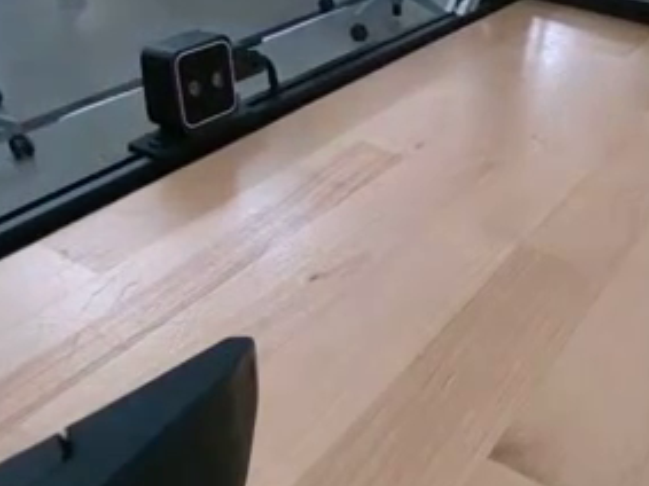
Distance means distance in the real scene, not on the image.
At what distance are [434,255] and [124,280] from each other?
0.14 m

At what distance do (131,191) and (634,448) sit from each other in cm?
28.3

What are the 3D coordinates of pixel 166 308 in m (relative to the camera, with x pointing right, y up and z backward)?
(-0.064, -0.027, -0.320)

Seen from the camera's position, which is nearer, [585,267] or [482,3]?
[585,267]

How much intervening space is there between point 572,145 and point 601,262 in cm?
12.7

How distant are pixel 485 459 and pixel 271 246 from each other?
0.15m

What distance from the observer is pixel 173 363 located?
0.29m

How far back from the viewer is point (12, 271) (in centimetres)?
34.3

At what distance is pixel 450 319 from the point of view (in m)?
0.31

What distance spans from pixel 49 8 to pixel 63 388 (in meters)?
2.58

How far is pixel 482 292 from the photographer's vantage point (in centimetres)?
32.7

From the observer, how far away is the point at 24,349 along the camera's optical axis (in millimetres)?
300

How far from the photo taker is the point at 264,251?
0.36m

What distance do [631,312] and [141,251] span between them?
0.733 feet

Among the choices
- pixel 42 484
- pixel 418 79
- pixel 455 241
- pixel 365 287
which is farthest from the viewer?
pixel 418 79

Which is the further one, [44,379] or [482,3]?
[482,3]

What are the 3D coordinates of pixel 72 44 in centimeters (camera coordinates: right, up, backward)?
(-73.3, 58.5, -231.1)

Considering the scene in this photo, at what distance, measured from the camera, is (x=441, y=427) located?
0.857 ft

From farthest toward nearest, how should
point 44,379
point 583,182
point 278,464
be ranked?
1. point 583,182
2. point 44,379
3. point 278,464

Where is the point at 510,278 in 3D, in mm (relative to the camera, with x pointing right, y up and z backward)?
(85, -16, -335)

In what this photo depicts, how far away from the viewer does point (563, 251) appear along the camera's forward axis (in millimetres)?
355

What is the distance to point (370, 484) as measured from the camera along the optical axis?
0.795 feet

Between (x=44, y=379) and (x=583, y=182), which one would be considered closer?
(x=44, y=379)
